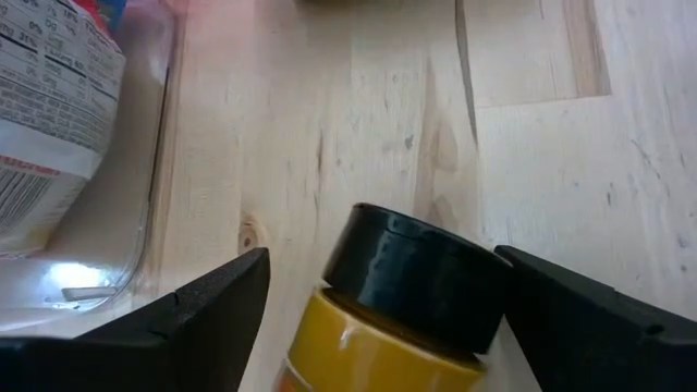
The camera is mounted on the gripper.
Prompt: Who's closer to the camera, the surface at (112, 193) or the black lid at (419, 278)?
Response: the black lid at (419, 278)

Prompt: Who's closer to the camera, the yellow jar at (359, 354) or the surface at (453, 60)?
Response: the yellow jar at (359, 354)

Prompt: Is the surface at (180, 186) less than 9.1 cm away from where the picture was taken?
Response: no

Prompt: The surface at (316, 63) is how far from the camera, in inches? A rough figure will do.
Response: 6 in

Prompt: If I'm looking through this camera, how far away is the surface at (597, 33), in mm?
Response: 124 mm

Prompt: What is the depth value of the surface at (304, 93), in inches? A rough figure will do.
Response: 6 in

